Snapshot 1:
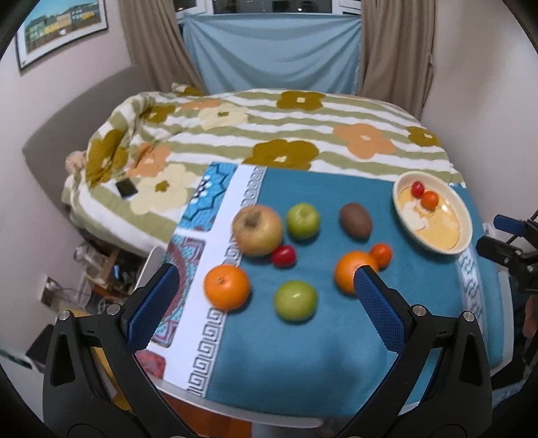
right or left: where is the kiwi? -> right
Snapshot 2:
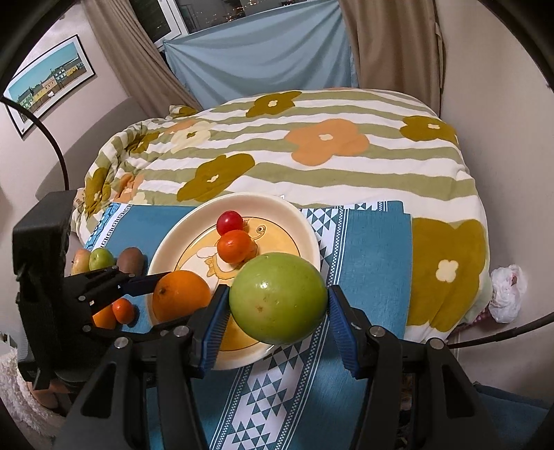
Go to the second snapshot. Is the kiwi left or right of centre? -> left
